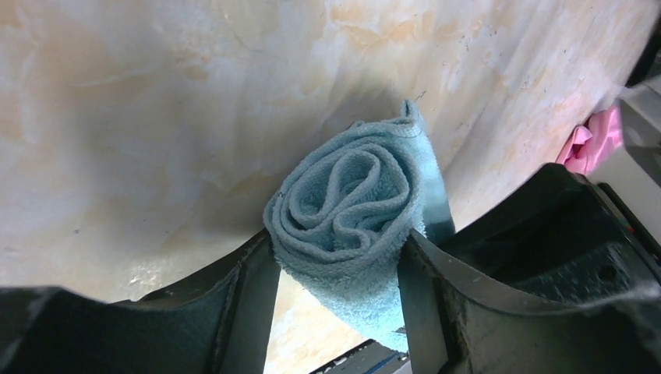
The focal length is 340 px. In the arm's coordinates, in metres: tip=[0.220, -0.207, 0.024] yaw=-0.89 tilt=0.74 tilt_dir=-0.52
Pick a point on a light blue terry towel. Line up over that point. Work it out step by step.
Light blue terry towel: pixel (361, 192)
Spot straight below the gripper: (336, 230)
Error right in the picture ≈ 0.003 m
Error up in the picture ≈ 0.026 m
Picture right, in the arm's axes = (cos(yaw), sin(yaw)) = (cos(-0.89), sin(-0.89)) = (0.629, -0.777)
Picture up, in the arm's axes = (-sin(yaw), cos(yaw)) = (0.777, 0.629)
Move = error right × picture right + error up × picture up = 0.003 × (0.629, -0.777) + 0.026 × (0.777, 0.629) = (0.022, 0.014) m
Target = tip + move = (0.220, -0.207) + (0.022, 0.014) = (0.242, -0.193) m
Distance to move = √(0.022² + 0.014²) = 0.026 m
Lined up before moving (within 0.02 m)? 0.026 ≥ 0.02, so no
